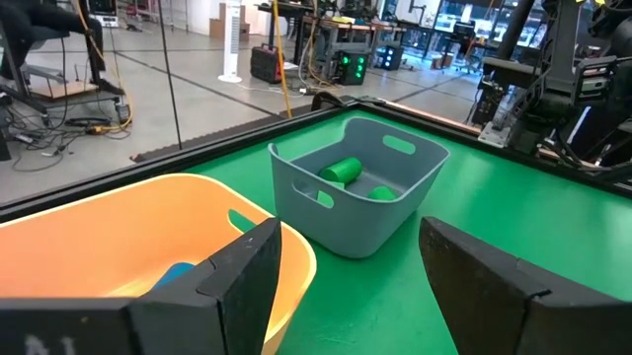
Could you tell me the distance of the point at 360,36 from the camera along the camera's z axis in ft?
14.620

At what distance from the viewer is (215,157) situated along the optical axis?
46.2 centimetres

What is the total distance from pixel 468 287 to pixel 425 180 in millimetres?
264

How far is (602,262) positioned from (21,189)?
7.670ft

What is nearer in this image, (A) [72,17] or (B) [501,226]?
(B) [501,226]

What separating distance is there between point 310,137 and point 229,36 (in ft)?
13.016

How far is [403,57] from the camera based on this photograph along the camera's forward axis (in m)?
5.166

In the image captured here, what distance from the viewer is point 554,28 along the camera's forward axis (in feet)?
1.946

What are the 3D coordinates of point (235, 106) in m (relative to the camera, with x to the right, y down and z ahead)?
(-0.864, -0.768, 3.328)

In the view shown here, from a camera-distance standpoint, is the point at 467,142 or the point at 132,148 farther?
the point at 132,148

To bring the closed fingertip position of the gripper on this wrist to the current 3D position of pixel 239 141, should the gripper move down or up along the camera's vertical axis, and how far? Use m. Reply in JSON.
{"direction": "up", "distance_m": 0.080}

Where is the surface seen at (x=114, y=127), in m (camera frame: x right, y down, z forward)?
(-1.596, -0.414, 2.477)

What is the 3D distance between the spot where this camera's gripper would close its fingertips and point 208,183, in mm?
175

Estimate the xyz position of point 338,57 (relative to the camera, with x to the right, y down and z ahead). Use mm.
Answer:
(276, -1734, 4499)

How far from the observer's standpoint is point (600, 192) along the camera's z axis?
0.579 meters

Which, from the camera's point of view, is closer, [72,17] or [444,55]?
[72,17]

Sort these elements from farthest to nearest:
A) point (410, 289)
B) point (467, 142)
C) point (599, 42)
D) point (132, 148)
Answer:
1. point (132, 148)
2. point (467, 142)
3. point (599, 42)
4. point (410, 289)

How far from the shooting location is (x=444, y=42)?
4.860 meters

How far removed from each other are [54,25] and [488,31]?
16.190 ft

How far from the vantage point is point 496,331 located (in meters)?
0.067

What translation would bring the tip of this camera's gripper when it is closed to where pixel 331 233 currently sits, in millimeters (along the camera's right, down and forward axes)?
(2, 31, 196)

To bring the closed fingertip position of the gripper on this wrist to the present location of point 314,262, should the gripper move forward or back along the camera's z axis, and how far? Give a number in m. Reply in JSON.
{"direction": "forward", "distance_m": 0.083}

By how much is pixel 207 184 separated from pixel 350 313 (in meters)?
0.158

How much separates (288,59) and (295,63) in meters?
0.166

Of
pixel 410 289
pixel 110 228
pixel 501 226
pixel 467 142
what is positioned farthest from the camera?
pixel 467 142

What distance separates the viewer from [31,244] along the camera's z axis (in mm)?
195

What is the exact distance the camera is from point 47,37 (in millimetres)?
2332
